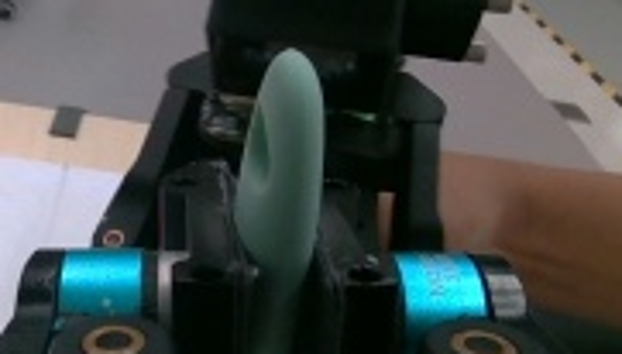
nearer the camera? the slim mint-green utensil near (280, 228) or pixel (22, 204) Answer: The slim mint-green utensil near (280, 228).
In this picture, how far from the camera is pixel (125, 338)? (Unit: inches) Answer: Approximately 2.8 inches.
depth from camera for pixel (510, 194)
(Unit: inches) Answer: Approximately 11.9 inches.
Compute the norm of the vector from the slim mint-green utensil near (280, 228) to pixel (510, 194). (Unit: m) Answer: Approximately 0.227 metres.
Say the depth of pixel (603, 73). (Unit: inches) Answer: Approximately 111.1 inches.
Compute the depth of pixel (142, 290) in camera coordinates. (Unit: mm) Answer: Approximately 84 millimetres.
